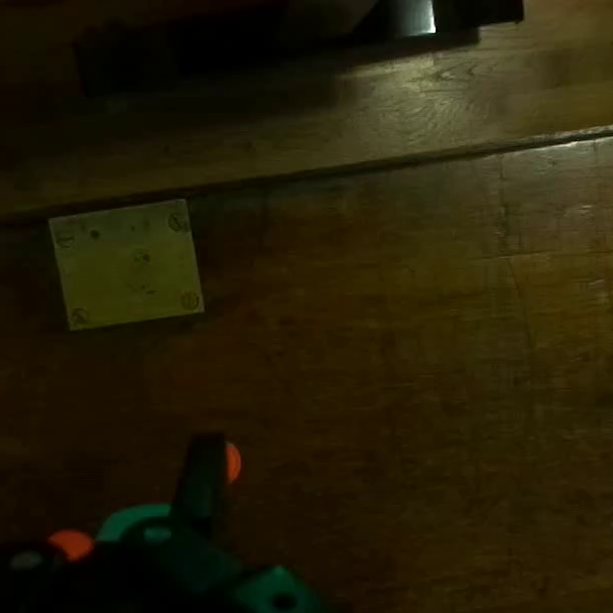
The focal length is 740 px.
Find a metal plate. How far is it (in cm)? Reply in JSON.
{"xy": [127, 264], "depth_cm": 42.9}
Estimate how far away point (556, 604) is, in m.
0.482
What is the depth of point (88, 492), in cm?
46.1
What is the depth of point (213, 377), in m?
0.447
